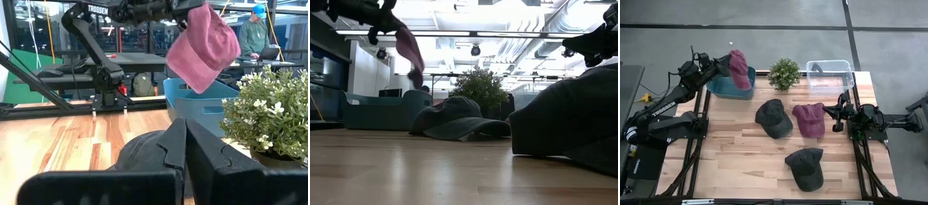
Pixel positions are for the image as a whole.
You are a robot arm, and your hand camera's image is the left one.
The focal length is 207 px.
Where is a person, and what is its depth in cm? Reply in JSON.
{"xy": [254, 34], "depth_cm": 318.5}
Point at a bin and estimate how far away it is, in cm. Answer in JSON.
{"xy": [199, 104], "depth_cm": 51.2}
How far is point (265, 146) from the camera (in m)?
0.285
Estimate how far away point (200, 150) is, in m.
0.074
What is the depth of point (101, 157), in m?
0.474
